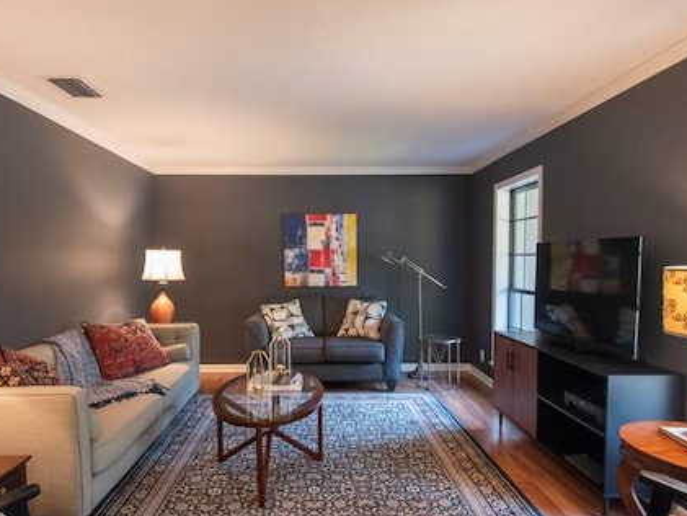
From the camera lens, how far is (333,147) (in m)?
4.35

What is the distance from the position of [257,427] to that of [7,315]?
5.64 feet

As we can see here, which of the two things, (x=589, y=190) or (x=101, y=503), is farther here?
(x=589, y=190)

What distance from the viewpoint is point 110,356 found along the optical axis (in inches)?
125

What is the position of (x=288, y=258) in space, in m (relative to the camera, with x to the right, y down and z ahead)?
(-0.66, 0.02, 5.16)

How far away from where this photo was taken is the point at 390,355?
435cm

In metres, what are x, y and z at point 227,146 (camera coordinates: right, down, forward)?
(-1.10, -1.04, 4.21)

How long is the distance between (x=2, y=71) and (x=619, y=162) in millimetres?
3658

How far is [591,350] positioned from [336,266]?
288cm

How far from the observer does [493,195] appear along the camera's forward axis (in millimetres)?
4730

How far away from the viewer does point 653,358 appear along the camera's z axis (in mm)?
2514

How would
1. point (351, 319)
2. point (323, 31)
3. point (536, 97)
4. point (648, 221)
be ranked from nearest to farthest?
point (323, 31) < point (648, 221) < point (536, 97) < point (351, 319)

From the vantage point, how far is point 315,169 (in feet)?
17.1

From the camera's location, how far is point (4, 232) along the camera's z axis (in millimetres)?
2617

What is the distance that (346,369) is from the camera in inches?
171

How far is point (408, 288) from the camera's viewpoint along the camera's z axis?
17.5 ft

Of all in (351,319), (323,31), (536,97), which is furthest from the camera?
(351,319)

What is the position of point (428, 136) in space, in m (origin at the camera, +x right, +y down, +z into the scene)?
(0.72, -1.04, 3.99)

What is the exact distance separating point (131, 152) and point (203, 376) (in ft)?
8.14

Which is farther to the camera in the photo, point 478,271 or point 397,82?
point 478,271

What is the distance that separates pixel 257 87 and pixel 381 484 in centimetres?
249

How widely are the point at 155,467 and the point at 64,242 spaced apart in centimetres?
180

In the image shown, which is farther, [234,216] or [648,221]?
[234,216]
